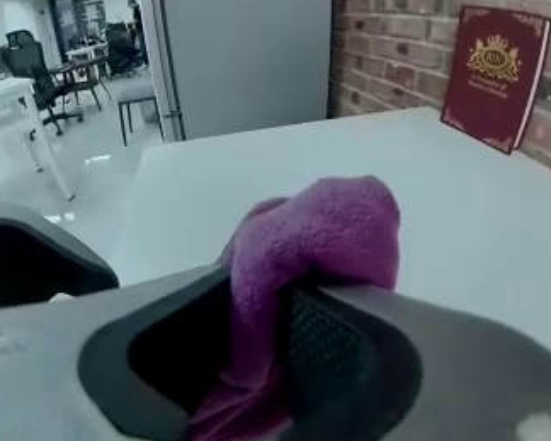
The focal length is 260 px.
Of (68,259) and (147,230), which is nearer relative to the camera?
(68,259)

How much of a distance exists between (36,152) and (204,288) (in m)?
2.931

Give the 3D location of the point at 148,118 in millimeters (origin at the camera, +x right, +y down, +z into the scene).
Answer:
(-1283, -968, 2247)

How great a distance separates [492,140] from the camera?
1.172 ft

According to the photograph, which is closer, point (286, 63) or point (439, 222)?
point (439, 222)

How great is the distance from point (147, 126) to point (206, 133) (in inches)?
75.77

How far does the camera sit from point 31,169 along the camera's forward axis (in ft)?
5.526

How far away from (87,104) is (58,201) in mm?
2316

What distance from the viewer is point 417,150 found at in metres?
0.367

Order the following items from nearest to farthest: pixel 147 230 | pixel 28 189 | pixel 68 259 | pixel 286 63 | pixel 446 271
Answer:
pixel 68 259, pixel 446 271, pixel 147 230, pixel 286 63, pixel 28 189

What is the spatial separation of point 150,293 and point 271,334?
0.052 metres

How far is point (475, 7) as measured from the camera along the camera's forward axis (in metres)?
0.271

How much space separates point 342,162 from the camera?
34.9 centimetres

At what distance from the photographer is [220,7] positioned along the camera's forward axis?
49.9cm

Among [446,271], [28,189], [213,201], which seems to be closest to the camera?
[446,271]

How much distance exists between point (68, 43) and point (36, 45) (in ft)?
6.980

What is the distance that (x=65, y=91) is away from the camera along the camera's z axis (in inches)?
83.99

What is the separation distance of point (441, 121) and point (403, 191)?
0.891ft

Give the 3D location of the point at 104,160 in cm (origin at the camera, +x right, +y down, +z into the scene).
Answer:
(-138.0, -40.8, 178.9)

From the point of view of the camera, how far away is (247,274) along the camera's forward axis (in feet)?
0.315

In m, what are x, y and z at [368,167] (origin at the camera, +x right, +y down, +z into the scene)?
(0.127, -0.067, 0.337)

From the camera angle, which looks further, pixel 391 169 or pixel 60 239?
pixel 391 169

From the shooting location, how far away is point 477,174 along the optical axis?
31.6 centimetres
